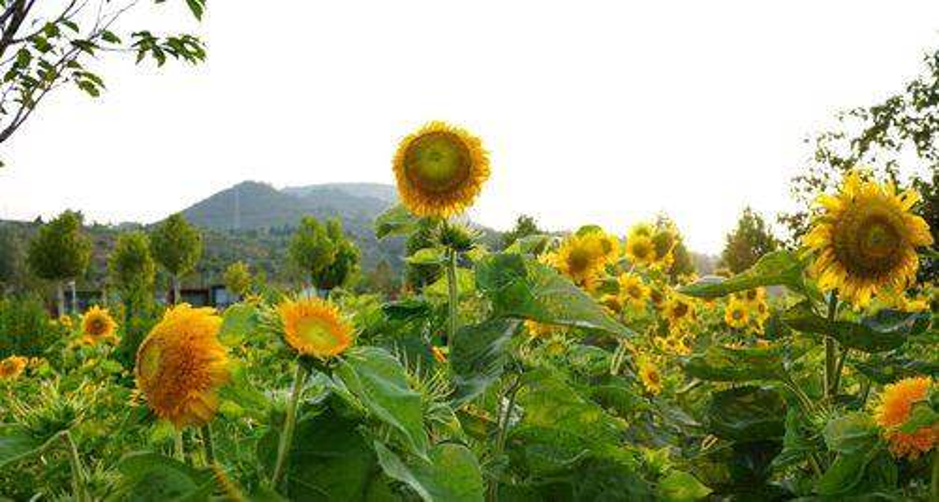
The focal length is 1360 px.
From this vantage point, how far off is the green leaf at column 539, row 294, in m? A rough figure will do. 1.9 metres
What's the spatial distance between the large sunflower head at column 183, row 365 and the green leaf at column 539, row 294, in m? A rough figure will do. 0.6 metres
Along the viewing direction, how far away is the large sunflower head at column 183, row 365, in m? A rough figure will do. 1.5 metres
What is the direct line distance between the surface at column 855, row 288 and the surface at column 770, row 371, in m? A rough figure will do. 0.2 metres
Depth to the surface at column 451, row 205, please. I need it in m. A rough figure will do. 2.1 metres
